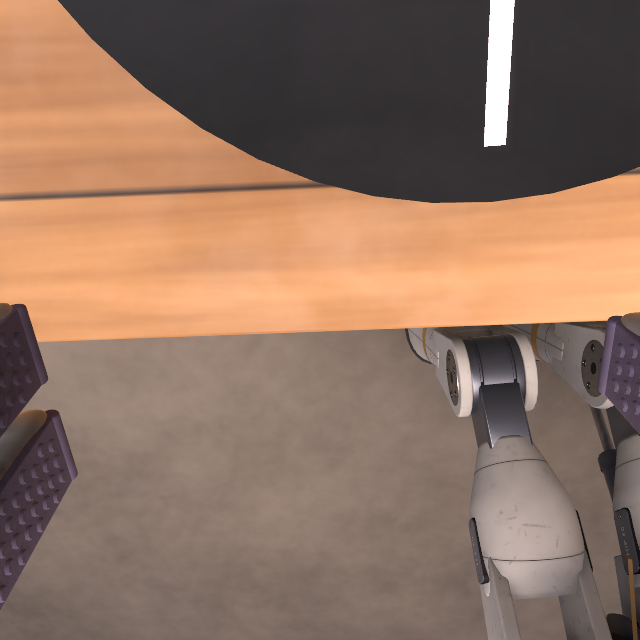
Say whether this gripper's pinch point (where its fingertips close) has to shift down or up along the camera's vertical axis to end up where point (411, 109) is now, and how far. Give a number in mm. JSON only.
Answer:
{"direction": "up", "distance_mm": 50}

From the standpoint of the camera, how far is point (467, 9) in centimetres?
10.3

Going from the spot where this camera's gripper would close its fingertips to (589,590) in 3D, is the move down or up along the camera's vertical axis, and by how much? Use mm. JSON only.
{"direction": "down", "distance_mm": 242}

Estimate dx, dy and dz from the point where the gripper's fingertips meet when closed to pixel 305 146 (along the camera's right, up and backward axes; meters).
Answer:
(-0.004, 0.044, 0.019)

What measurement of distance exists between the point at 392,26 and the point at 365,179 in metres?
0.03

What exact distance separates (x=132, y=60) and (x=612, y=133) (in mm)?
89

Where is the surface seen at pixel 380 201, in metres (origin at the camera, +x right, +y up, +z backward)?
(0.022, 0.042, -0.215)

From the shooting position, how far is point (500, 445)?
634 millimetres

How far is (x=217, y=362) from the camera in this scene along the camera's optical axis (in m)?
1.16

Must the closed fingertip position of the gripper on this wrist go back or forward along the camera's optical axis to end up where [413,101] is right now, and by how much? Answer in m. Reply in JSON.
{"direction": "back", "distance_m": 0.022}

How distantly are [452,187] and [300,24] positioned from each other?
41 mm

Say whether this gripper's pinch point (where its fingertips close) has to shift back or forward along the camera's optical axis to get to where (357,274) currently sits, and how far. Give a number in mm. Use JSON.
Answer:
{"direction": "forward", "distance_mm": 96}

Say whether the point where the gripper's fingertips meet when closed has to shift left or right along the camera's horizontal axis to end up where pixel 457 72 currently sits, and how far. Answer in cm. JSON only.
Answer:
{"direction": "right", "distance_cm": 2.3}

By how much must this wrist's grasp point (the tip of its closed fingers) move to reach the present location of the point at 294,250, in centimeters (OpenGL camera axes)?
(-1.1, 3.7, -9.1)

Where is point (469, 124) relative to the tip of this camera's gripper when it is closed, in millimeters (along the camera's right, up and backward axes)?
(26, 48, 21)

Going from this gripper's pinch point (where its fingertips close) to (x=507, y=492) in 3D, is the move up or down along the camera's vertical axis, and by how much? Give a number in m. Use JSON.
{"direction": "down", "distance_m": 0.159}

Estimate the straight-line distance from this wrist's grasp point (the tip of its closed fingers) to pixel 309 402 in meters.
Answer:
1.08

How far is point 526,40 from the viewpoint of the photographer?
0.10 metres

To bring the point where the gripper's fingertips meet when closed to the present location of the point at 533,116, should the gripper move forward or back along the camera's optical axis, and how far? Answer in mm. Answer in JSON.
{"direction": "back", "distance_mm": 21}

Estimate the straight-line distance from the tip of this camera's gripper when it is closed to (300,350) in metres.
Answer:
1.02
